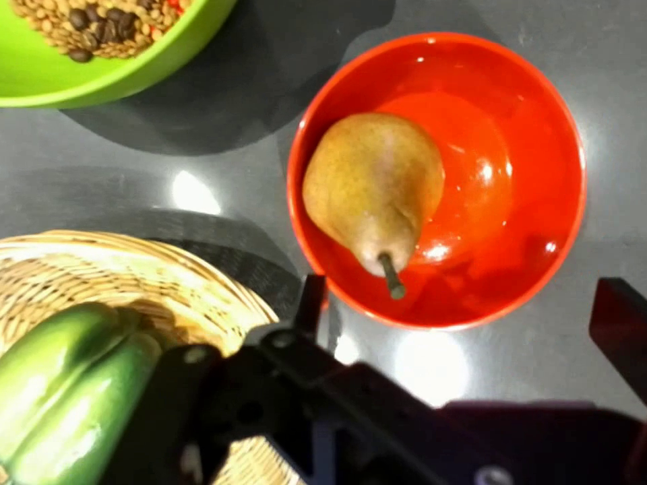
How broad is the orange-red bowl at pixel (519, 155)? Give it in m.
0.137
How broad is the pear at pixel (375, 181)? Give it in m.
0.058
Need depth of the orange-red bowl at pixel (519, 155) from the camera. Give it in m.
0.268
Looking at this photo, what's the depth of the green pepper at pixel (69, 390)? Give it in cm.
21.9
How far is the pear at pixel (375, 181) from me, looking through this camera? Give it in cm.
19.2
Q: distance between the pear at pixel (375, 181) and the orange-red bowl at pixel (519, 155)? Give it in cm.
11.2
